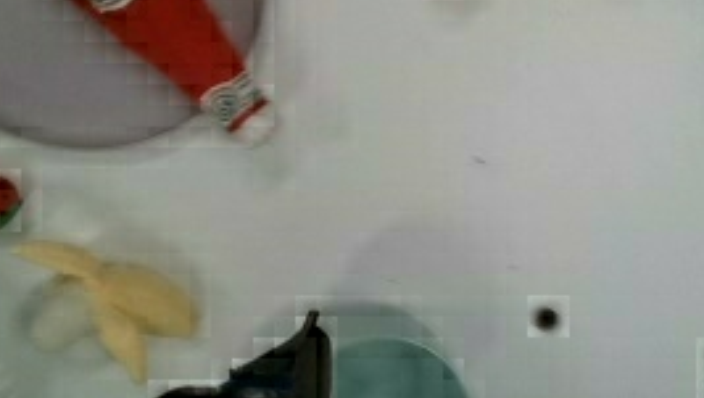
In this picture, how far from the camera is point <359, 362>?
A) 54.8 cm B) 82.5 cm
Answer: A
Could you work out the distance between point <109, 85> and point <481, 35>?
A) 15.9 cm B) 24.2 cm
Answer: B
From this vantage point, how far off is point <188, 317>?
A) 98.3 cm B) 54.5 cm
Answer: B
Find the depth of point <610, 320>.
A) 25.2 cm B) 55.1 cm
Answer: B
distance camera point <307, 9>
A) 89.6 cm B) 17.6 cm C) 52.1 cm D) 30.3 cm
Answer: C
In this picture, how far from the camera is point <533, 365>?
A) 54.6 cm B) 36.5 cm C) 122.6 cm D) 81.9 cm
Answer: A
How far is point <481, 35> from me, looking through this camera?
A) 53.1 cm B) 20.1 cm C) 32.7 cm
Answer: A
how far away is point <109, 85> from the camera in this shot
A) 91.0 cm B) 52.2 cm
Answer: B
